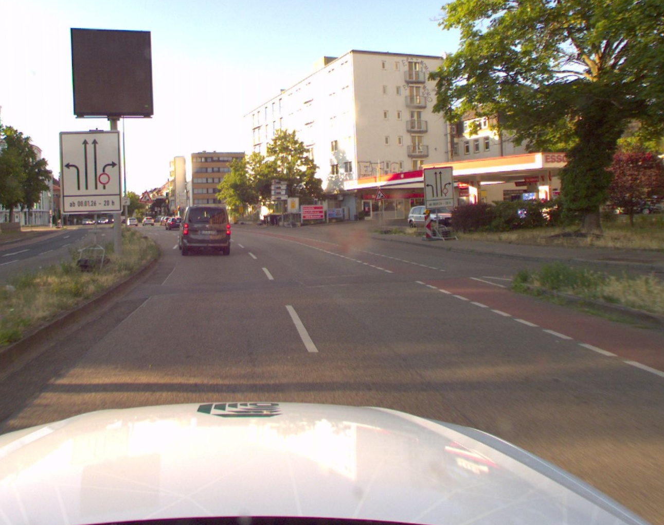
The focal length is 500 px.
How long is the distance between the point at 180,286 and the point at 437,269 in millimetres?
6823

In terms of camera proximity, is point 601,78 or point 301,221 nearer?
point 601,78

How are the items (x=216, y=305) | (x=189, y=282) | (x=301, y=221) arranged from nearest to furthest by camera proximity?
(x=216, y=305) < (x=189, y=282) < (x=301, y=221)

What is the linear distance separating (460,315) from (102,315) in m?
5.40

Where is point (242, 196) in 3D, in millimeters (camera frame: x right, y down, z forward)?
(-12706, -8946, 67783)

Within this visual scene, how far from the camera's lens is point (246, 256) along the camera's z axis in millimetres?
17305

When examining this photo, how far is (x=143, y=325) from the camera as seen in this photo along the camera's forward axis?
6673 mm

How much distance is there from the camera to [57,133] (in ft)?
35.4

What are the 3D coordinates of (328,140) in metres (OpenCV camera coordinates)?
(-0.84, -14.49, 59.79)

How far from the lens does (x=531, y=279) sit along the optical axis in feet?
35.6

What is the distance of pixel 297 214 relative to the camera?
5904cm

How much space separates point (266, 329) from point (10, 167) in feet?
163

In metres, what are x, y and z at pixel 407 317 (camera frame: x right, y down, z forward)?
(0.98, 0.76, 7.66)

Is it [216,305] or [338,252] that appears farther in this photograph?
[338,252]

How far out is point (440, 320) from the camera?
759 centimetres

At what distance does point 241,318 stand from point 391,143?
52043 millimetres

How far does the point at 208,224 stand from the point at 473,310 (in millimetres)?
11570

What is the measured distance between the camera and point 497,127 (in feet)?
76.9

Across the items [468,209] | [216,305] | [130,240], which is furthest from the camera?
[468,209]

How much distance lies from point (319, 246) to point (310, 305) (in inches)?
550

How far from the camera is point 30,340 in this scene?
5.28 m

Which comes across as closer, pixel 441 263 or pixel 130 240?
pixel 441 263

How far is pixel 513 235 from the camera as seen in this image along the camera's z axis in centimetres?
2235
